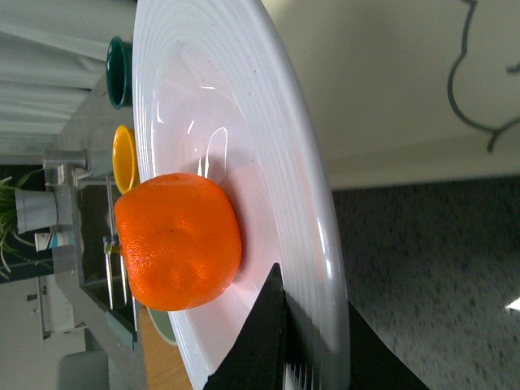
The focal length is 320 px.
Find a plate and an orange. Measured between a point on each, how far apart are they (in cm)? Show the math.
Plate: pixel (221, 115), depth ≈ 15.7 cm
Orange: pixel (175, 221), depth ≈ 14.7 cm
Offset across the image ≈ 5.4 cm
Depth offset = 15.7 - 14.7 = 1.0 cm
Distance = √(offset across the image² + depth offset²) = √(5.4² + 1.0²) = 5.5 cm
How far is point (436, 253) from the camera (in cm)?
16.8
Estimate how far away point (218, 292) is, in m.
0.159
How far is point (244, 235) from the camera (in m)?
0.160
